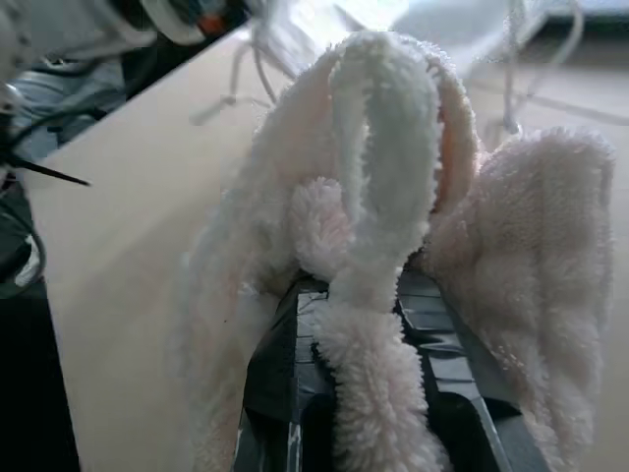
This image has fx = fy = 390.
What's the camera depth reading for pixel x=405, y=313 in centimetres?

Approx. 6.3 centimeters

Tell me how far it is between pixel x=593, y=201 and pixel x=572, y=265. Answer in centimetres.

Approx. 1.3 centimeters

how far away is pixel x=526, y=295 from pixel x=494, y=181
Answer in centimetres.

Approx. 2.4 centimeters

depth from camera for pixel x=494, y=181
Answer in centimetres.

Approx. 8.0 centimeters

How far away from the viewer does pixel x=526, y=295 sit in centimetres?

Approx. 7.6 centimeters

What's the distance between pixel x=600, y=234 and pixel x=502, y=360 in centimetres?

Approx. 3.1 centimeters

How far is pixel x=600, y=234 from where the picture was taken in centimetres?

Approx. 7.4 centimeters

